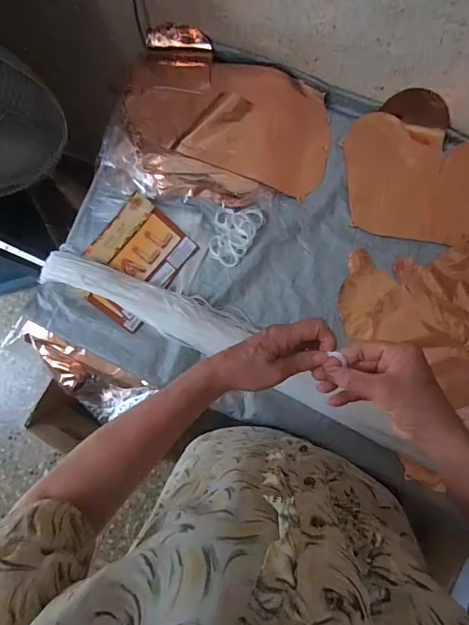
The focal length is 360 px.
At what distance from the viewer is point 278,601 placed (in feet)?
0.662

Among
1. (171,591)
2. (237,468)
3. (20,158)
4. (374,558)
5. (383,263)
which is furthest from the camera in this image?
(20,158)

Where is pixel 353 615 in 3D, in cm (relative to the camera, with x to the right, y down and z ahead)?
(6.8, 17.4, 20.7)

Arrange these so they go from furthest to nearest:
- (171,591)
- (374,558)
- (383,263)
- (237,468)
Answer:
1. (383,263)
2. (237,468)
3. (374,558)
4. (171,591)

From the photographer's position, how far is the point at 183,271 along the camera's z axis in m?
0.697

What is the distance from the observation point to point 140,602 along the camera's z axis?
20.5cm

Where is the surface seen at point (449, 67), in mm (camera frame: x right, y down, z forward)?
(333, -381, 558)

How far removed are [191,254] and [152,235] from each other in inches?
3.36

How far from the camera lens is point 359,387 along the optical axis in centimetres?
35.2

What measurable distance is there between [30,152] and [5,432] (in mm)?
1175

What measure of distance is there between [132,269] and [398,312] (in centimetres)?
50.2

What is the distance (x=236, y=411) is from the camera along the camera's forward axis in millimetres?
662

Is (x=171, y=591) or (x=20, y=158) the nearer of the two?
(x=171, y=591)

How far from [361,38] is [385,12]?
0.052 m

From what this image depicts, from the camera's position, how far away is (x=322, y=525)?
28.2 centimetres

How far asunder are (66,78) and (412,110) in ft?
2.579

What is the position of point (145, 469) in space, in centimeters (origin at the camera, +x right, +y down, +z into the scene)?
(-9.5, 16.7, 38.4)

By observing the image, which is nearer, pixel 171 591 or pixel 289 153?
pixel 171 591

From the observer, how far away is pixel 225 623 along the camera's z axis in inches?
7.37

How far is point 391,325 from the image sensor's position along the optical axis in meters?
0.641

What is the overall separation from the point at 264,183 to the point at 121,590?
623 mm

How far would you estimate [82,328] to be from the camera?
0.684 m
